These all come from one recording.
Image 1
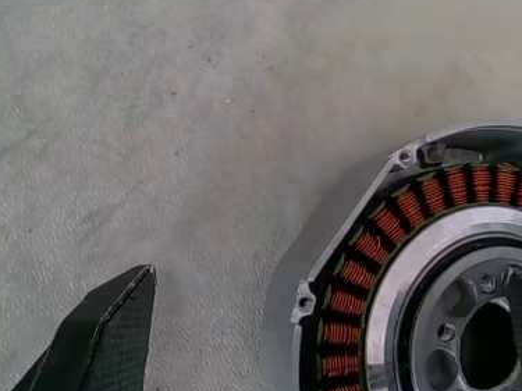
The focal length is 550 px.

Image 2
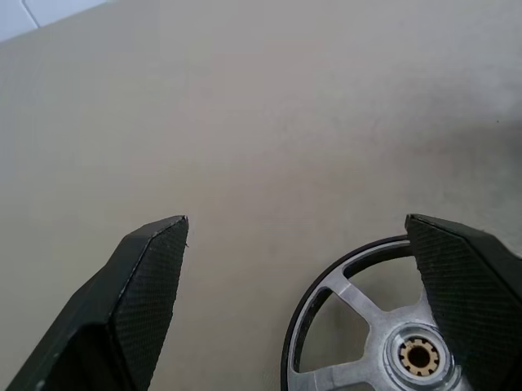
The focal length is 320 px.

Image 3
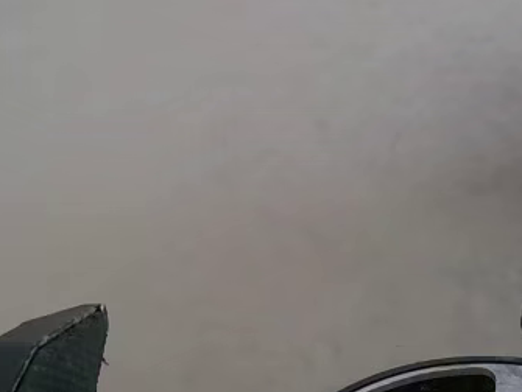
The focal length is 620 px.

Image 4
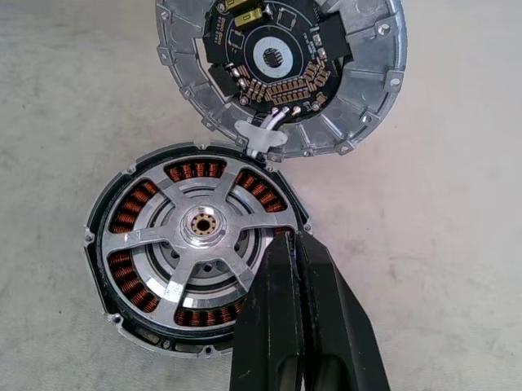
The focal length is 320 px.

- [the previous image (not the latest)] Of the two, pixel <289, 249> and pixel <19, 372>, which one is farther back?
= pixel <289, 249>
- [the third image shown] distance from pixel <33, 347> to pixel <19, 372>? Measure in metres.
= 0.005
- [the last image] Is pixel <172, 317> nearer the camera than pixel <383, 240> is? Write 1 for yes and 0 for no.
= 1
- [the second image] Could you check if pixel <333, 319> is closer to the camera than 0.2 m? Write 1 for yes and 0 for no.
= 1
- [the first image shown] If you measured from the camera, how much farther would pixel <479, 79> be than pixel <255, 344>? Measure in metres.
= 0.026
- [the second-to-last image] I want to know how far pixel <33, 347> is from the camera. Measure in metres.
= 0.072
